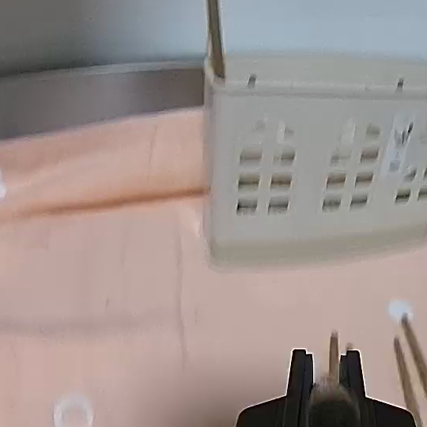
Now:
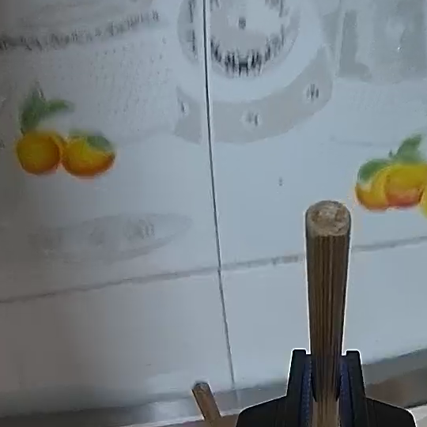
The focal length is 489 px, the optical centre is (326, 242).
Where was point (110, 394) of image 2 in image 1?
[96, 47]
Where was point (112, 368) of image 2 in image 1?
[106, 20]
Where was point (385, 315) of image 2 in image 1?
[347, 12]
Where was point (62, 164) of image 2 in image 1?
out of view
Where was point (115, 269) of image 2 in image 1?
out of view
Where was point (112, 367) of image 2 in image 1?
[106, 19]
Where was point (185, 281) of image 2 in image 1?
out of view
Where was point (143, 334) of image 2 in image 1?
out of view
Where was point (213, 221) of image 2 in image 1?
out of view
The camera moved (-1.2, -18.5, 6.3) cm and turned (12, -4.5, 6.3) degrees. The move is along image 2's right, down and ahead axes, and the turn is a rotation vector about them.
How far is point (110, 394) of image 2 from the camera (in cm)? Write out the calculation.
Same point in image 1: (96, 47)
Lens distortion: too large to triangulate
Depth ≈ 34.3 cm
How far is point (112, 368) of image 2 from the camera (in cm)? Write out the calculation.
Same point in image 1: (106, 20)
Lens distortion: too large to triangulate
Depth ≈ 33.5 cm
